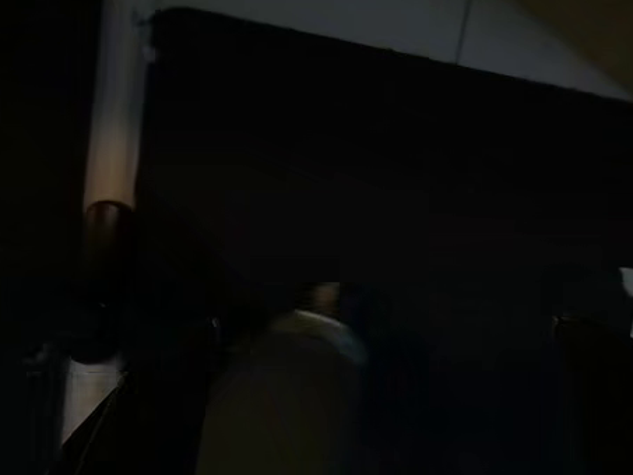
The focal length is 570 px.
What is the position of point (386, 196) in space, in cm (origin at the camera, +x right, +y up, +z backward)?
(7.3, 4.3, -59.0)

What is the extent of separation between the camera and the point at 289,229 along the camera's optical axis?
594 mm

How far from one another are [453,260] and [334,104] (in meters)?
0.207

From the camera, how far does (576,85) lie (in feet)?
1.966

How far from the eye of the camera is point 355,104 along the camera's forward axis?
60.1 cm

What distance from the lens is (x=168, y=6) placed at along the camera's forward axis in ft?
2.058

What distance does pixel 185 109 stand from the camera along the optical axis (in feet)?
2.001

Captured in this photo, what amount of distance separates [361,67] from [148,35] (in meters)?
0.230

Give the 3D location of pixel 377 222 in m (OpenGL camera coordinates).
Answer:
(0.064, 0.015, -0.588)

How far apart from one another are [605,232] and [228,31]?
453mm

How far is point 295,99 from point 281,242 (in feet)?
0.498

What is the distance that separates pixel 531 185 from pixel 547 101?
0.304 ft

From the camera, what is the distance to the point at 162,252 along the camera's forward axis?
602mm

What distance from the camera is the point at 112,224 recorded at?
23.79 inches

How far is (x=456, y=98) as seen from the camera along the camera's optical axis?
1.958 feet

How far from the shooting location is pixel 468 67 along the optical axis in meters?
0.600

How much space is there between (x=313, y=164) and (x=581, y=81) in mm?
302

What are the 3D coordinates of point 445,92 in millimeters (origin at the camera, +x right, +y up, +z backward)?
(136, 153, -598)
